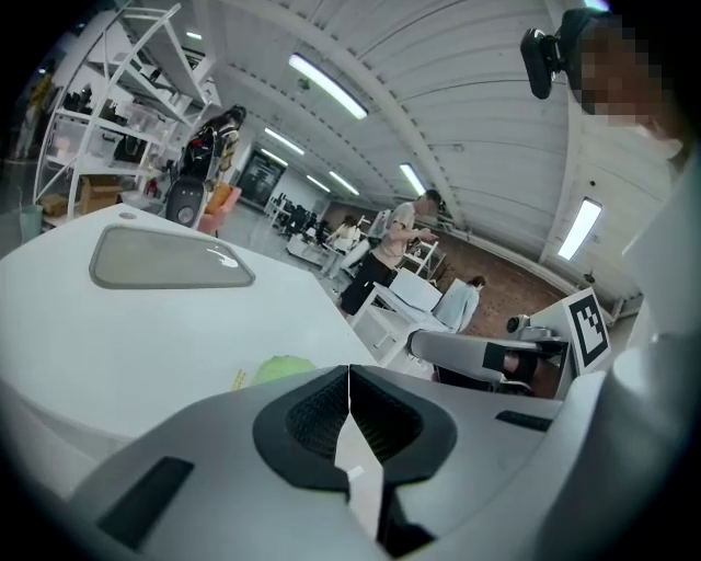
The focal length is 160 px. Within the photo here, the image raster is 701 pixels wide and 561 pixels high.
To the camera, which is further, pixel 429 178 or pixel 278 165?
pixel 278 165

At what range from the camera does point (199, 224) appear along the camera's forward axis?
1.436 metres

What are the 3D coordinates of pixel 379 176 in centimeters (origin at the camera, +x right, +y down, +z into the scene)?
(81.4, -284.1, 398.1)

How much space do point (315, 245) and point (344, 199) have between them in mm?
2613

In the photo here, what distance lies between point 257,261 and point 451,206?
3.800 m

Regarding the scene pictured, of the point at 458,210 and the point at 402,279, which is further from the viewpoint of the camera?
the point at 458,210

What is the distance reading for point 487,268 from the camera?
9.753 ft

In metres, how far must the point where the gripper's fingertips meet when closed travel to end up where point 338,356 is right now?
0.265

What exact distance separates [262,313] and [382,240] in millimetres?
1391

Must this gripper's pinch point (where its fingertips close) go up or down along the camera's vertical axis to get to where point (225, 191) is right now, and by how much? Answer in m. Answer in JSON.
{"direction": "up", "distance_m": 1.274}

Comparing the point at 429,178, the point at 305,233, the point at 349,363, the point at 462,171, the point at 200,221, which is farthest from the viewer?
the point at 305,233

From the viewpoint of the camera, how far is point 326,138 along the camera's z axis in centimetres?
325.2

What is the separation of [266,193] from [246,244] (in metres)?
3.316

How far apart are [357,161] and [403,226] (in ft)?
11.611

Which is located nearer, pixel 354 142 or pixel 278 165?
pixel 354 142

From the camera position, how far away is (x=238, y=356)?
20.6cm

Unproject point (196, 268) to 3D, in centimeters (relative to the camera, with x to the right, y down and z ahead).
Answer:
(-34.2, -3.0, 29.4)

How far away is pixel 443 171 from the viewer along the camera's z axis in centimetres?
236.3

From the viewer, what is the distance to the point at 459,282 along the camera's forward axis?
2893mm

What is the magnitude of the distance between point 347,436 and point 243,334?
0.759ft

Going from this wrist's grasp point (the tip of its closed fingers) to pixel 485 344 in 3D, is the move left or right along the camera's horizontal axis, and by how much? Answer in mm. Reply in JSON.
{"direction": "right", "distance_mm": 95}

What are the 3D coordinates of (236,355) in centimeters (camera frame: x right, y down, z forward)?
(-16.7, 10.8, 20.6)

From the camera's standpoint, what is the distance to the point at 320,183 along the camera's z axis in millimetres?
5119

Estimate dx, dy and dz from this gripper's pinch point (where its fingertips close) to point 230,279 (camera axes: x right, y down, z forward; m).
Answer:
(-0.288, -0.059, 0.233)

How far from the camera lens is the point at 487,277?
2.939 m

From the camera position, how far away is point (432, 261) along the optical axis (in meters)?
3.771

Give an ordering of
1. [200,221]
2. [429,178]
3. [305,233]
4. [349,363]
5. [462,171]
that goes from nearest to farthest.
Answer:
[349,363], [200,221], [462,171], [429,178], [305,233]
